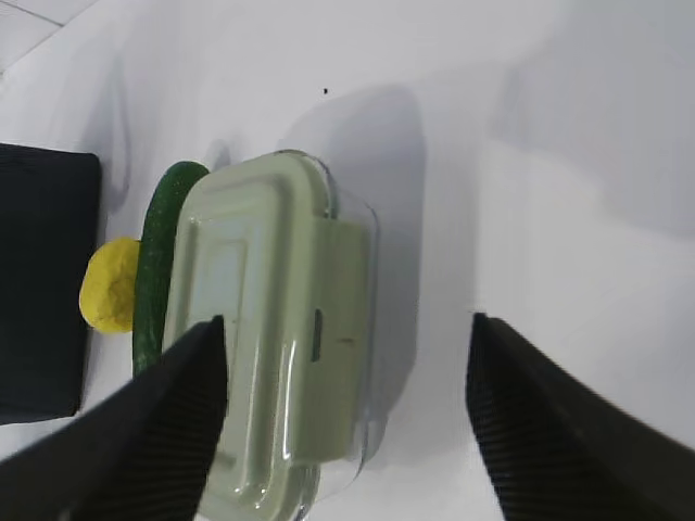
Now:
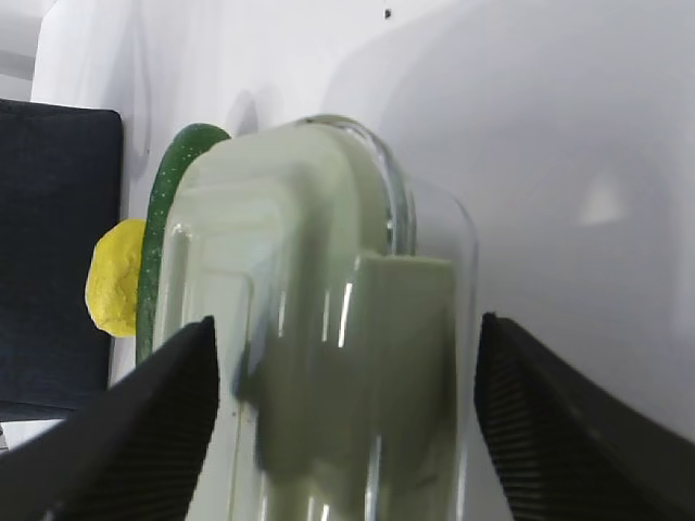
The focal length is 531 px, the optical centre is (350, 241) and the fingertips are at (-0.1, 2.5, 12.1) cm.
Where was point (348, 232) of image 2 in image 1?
[306, 208]
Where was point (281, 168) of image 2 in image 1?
[265, 177]
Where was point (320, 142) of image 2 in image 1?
[290, 162]
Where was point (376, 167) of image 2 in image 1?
[321, 177]
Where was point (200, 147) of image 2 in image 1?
[188, 177]
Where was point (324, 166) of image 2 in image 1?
[292, 175]
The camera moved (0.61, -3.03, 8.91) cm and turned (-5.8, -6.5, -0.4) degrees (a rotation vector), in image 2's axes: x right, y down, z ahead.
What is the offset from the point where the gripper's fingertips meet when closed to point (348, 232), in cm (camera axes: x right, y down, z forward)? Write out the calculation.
Same point in image 1: (306, 208)
Lens distortion: small
Without the rotation = (306, 208) rotated by (5.8, 6.5, 0.4) degrees = (367, 154)
Disparity in y = 154 - 232 = -78 px
Pixels from centre = 154 - 241 = -87 px
Depth = (focal length * move down - pixels from centre * move ahead) / disparity = (531 * (-3.03) - (-87) * 8.91) / (-78) = (-1608.93 - (-775.17)) / (-78) = -833.76 / (-78) = 10.7 cm
Right of the camera = (x - centre x) * depth / focal length = (348 - 350) * 10.7 / 531 = 0.0 cm
Down from the camera = (y - centre y) * depth / focal length = (232 - 241) * 10.7 / 531 = -0.2 cm
Offset = (right, down, depth) - fingertips = (0.0, -0.2, 10.7) - (-0.1, 2.5, 12.1) = (0.1, -2.7, -1.4) cm
If I closed now, would that point be between the fingertips? no
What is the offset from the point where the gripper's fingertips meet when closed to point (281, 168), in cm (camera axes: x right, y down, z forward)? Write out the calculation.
Same point in image 1: (265, 177)
Lens distortion: small
Without the rotation = (265, 177) rotated by (5.8, 6.5, 0.4) degrees = (326, 122)
Disparity in y = 122 - 168 = -46 px
Pixels from centre = 122 - 241 = -119 px
Depth = (focal length * move down - pixels from centre * move ahead) / disparity = (531 * (-3.03) - (-119) * 8.91) / (-46) = (-1608.93 - (-1060.29)) / (-46) = -548.64 / (-46) = 11.9 cm
Right of the camera = (x - centre x) * depth / focal length = (281 - 350) * 11.9 / 531 = -1.5 cm
Down from the camera = (y - centre y) * depth / focal length = (168 - 241) * 11.9 / 531 = -1.6 cm
Offset = (right, down, depth) - fingertips = (-1.5, -1.6, 11.9) - (-0.1, 2.5, 12.1) = (-1.4, -4.1, -0.2) cm
If I closed now, would that point be between the fingertips? no
